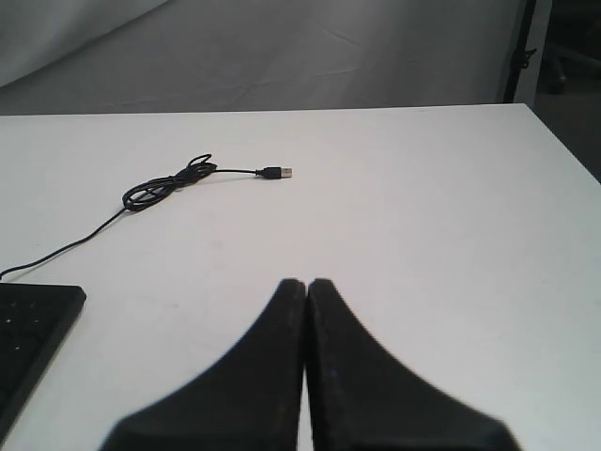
[INFO] the keyboard located at (38, 314) distance to camera: 327mm
[INFO] the keyboard located at (38, 314) left-right relation to gripper: Left
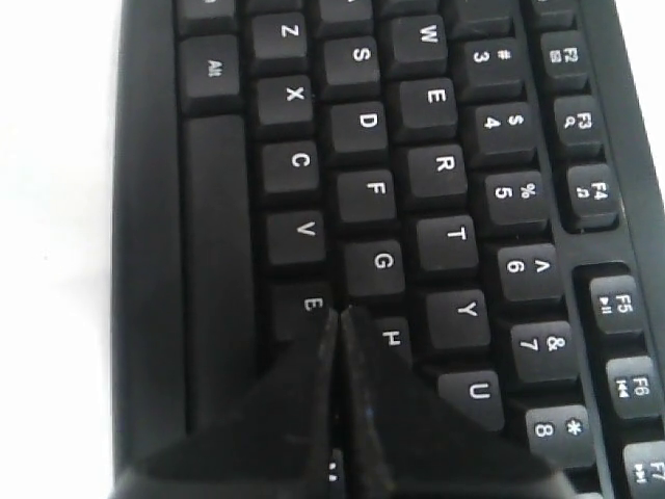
[INFO] the keyboard located at (430, 163) distance to camera: 135mm
[INFO] the keyboard located at (430, 163) left-right relation to gripper: Right
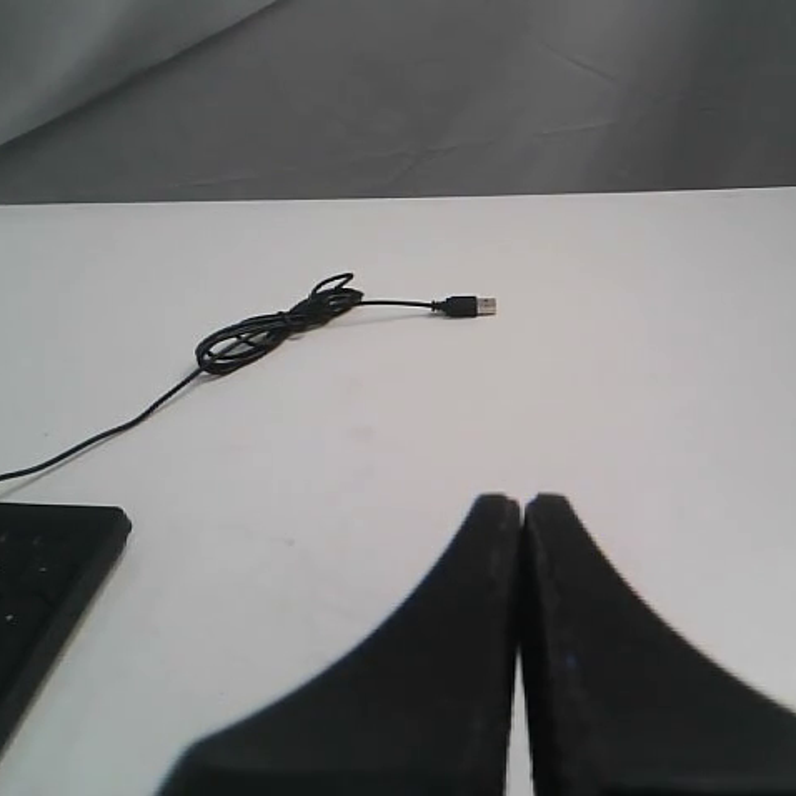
[INFO] the keyboard located at (47, 557) distance to camera: 327mm
[INFO] the keyboard located at (47, 557) left-right relation to gripper: Left
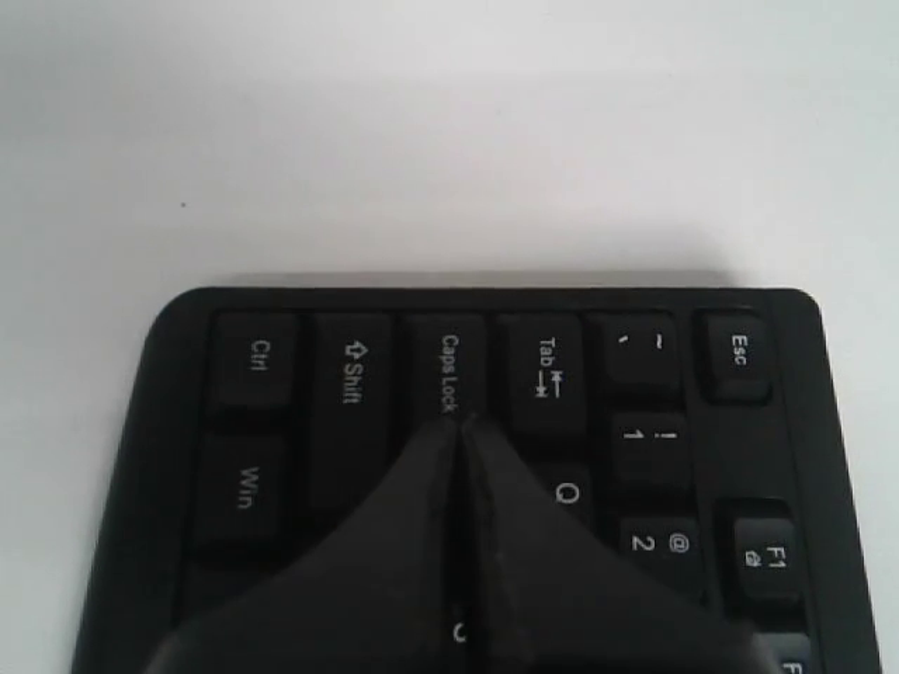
[INFO] the keyboard located at (669, 413) distance to camera: 135mm
[INFO] the keyboard located at (669, 413) left-right relation to gripper: Right
